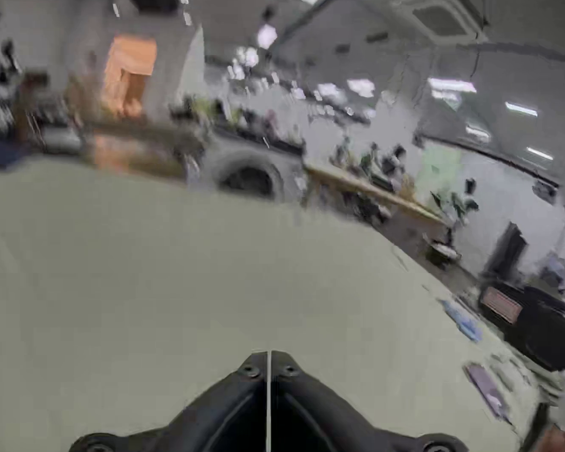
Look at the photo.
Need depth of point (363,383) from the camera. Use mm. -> about 304 mm
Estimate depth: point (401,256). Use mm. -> about 999 mm
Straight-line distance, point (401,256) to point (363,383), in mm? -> about 810 mm
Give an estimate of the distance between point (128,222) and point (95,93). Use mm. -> about 1199 mm
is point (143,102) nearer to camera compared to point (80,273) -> no
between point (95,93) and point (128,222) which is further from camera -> point (95,93)
